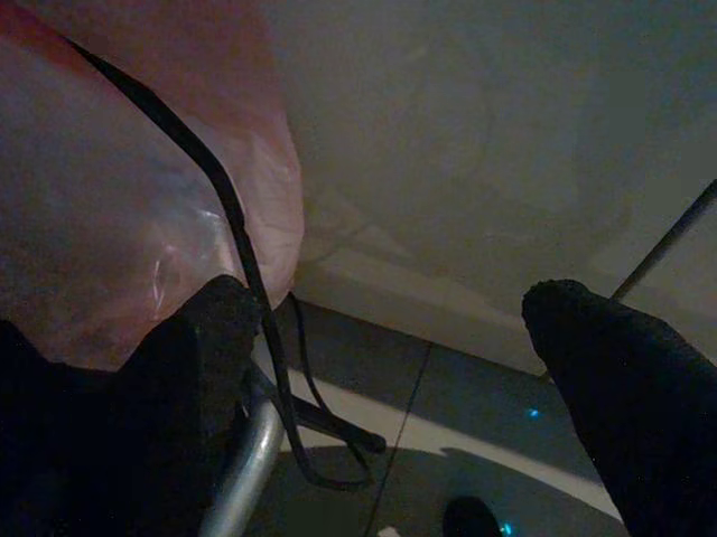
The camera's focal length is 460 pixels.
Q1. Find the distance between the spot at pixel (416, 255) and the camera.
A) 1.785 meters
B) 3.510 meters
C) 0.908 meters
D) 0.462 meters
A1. D

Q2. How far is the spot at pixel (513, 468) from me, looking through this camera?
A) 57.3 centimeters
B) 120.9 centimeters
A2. A

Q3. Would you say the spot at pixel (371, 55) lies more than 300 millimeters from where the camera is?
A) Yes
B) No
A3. B

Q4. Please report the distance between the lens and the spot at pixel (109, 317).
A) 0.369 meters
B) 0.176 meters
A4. B

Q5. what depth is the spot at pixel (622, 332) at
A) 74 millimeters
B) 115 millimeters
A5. A

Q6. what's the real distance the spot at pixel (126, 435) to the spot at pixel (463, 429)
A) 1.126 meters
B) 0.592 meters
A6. B

